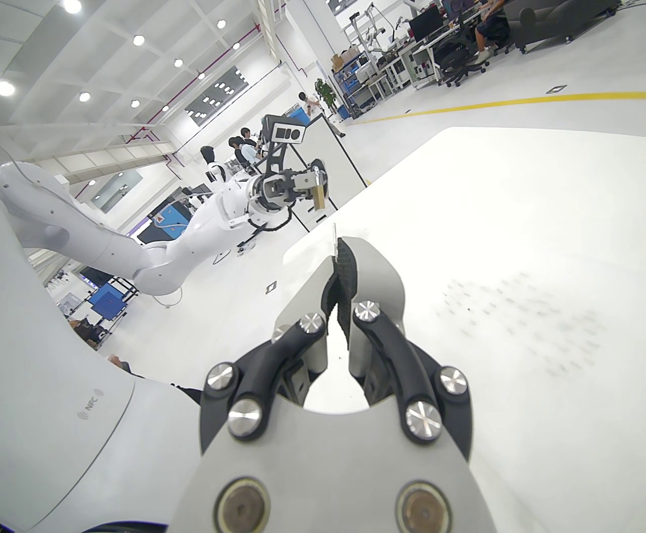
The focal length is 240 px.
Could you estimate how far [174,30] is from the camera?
3.945 m

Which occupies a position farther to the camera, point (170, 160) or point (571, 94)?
point (170, 160)

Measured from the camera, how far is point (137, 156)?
5484mm

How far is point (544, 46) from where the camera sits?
9.059ft

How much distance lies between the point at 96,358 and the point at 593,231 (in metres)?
0.630

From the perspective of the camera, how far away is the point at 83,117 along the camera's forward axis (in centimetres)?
403.1

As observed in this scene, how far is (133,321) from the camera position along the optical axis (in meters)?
4.566

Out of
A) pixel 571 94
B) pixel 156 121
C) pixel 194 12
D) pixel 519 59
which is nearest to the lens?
pixel 571 94

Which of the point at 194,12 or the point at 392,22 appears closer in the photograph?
the point at 194,12

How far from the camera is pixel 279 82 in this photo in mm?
5915

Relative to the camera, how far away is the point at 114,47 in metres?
3.312

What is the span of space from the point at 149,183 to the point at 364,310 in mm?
7409

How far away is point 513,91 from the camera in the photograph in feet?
7.774

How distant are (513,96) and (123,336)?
6.830m

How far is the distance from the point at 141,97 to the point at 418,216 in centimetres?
706.1

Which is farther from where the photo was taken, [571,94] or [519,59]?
[519,59]

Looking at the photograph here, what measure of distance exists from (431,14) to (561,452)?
587.3 centimetres

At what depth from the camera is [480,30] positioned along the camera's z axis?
329.2 cm

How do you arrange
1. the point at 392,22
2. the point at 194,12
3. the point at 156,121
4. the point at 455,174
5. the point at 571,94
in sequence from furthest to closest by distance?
the point at 156,121 → the point at 392,22 → the point at 194,12 → the point at 571,94 → the point at 455,174

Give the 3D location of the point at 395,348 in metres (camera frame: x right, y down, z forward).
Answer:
(0.022, 0.029, 0.076)

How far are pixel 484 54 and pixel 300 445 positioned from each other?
5370mm

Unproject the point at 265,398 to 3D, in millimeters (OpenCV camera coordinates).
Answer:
(-16, 37, 62)

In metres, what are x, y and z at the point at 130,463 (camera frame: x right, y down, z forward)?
(-0.244, 0.254, 0.261)
